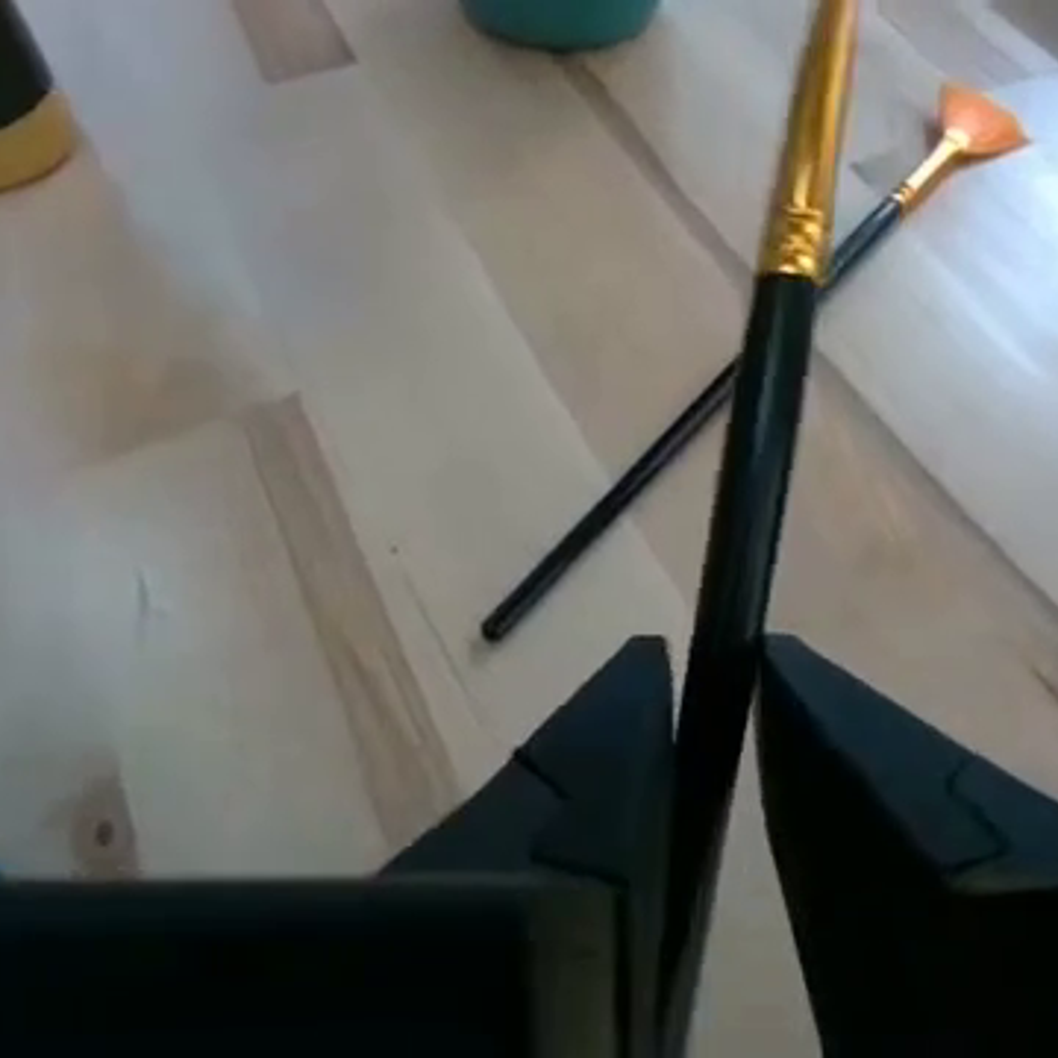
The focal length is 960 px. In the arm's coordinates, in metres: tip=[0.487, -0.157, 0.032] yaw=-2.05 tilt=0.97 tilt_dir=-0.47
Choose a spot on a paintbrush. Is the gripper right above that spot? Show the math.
Paintbrush: at (977, 133)
Spot straight below the gripper: (732, 684)
Offset right in the picture ≈ 0.068 m
Offset up in the picture ≈ 0.158 m
Picture right, in the arm's axes = (cos(yaw), sin(yaw)) = (cos(-2.05), sin(-2.05)) = (-0.461, -0.887)
Picture up, in the arm's axes = (-sin(yaw), cos(yaw)) = (0.887, -0.461)
Move = offset right × picture right + offset up × picture up = 0.068 × (-0.461, -0.887) + 0.158 × (0.887, -0.461) = (0.109, -0.133) m
Goal = tip + move = (0.487, -0.157) + (0.109, -0.133) = (0.596, -0.290) m
Distance to move = √(0.109² + (-0.133)²) = 0.172 m
Lined up (within 0.02 m)? 0.172 ≥ 0.02, so no
